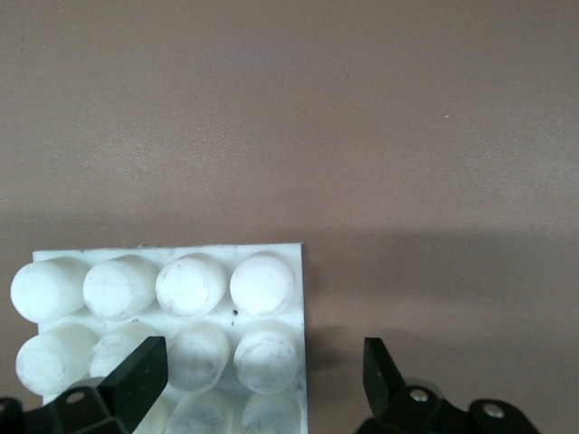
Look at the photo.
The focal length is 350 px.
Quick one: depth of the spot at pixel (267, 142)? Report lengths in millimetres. 162 mm
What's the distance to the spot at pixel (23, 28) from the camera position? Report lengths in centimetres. 16.4 cm
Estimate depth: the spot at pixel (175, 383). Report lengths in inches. 6.0 in
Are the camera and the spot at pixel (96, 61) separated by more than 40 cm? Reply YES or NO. NO
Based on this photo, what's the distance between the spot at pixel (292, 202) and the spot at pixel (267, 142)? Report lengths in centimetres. 3.0 cm
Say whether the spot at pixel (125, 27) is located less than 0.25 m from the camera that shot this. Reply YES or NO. YES
